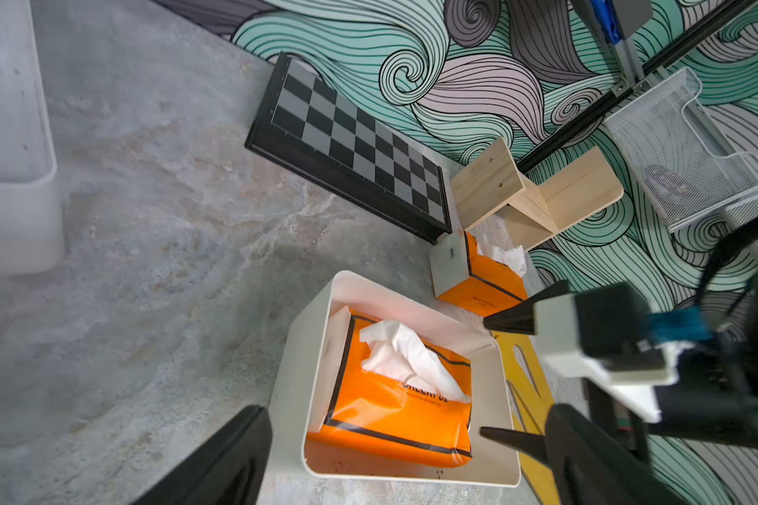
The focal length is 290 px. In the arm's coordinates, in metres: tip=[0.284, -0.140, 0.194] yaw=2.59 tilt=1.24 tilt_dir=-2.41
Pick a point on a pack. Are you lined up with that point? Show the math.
Pack: at (393, 415)
Spot straight below the gripper: (241, 462)
Offset right in the image ≈ 0.087 m
Offset up in the image ≈ 0.030 m
Image right, in the arm's axes = (cos(yaw), sin(yaw)) = (cos(2.59), sin(2.59)) = (-0.852, 0.524)
Image up, in the arm's axes = (-sin(yaw), cos(yaw)) = (-0.524, -0.852)
Move = offset right × image right + offset up × image up = 0.087 × (-0.852, 0.524) + 0.030 × (-0.524, -0.852) = (-0.090, 0.020) m
New position = tip + move = (0.284, -0.140) + (-0.090, 0.020) = (0.194, -0.120) m
Length of the move = √((-0.090)² + 0.020²) = 0.092 m
Lined up (within 0.02 m)? 0.092 ≥ 0.02, so no
